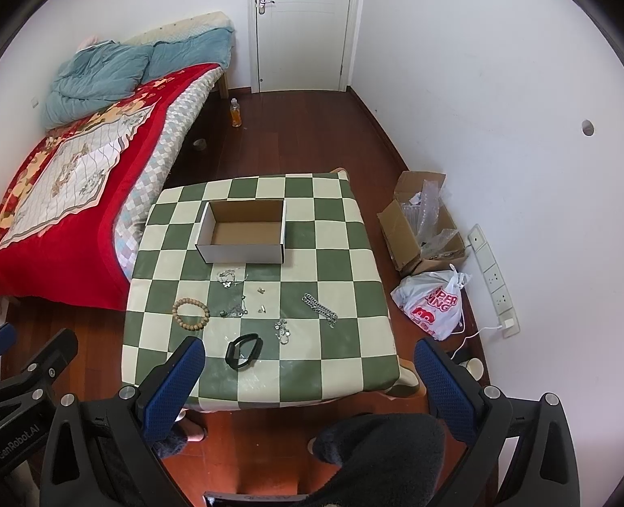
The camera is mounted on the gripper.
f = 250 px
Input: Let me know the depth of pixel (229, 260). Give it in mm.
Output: 498
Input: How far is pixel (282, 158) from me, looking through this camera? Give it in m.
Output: 1.38
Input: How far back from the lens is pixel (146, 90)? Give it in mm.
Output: 1134
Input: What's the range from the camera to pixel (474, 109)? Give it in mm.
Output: 690
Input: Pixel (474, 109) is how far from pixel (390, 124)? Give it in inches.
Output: 32
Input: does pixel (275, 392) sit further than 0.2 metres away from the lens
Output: yes
